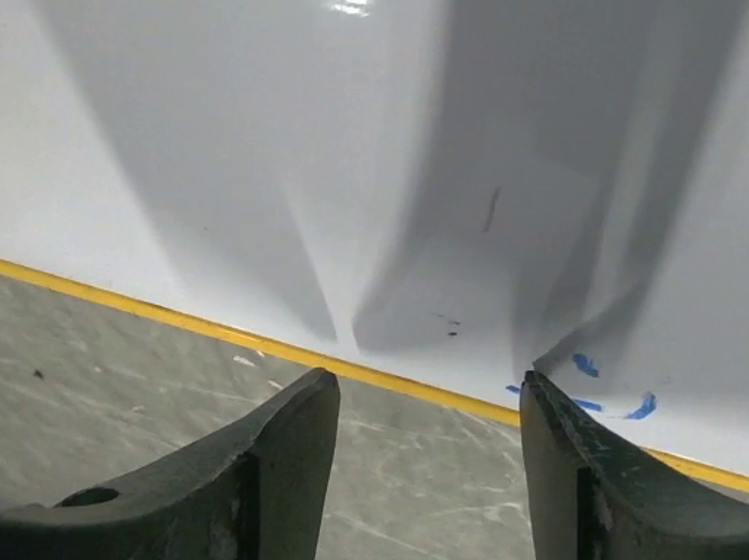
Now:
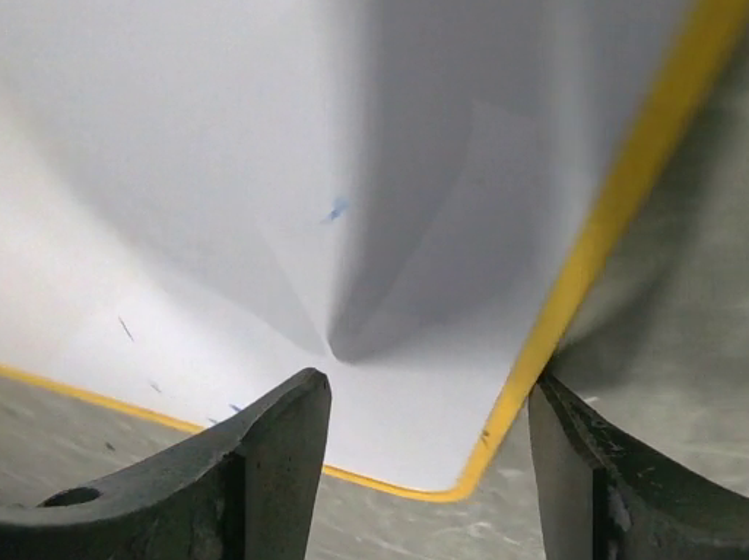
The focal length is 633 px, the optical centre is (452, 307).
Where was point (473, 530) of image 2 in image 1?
[494, 511]
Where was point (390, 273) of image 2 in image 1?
[670, 130]
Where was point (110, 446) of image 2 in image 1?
[38, 373]
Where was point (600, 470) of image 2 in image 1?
on the gripper
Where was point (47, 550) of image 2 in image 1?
on the gripper
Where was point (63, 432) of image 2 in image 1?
out of view
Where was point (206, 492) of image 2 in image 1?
on the gripper
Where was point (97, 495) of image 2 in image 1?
on the gripper
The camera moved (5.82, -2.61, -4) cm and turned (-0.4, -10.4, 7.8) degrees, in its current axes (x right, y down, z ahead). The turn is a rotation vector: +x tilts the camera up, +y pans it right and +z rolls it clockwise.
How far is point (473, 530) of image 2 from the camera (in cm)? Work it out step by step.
Same point in image 1: (494, 511)
Lens distortion: small
With the camera's turn undone = (494, 511) rotated by (0.4, 10.4, -7.8) degrees = (640, 497)
Parallax in x = 640 - 473 = 167 px
Pixels from centre = 640 - 452 = 188 px
Depth = (focal length * move right - pixels from centre * move ahead) / parallax = (633 * 5.82 - 188 * (-4)) / 167 = (3684.06 - (-752)) / 167 = 4436.06 / 167 = 26.6 cm
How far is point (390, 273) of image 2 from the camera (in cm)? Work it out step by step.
Same point in image 1: (670, 130)
Lens distortion: small
With the camera's turn undone = (670, 130) rotated by (0.4, 10.4, -7.8) degrees = (779, 72)
Parallax in x = 779 - 390 = 389 px
Pixels from centre = 779 - 452 = 327 px
Depth = (focal length * move right - pixels from centre * move ahead) / parallax = (633 * 5.82 - 327 * (-4)) / 389 = (3684.06 - (-1308)) / 389 = 4992.06 / 389 = 12.8 cm
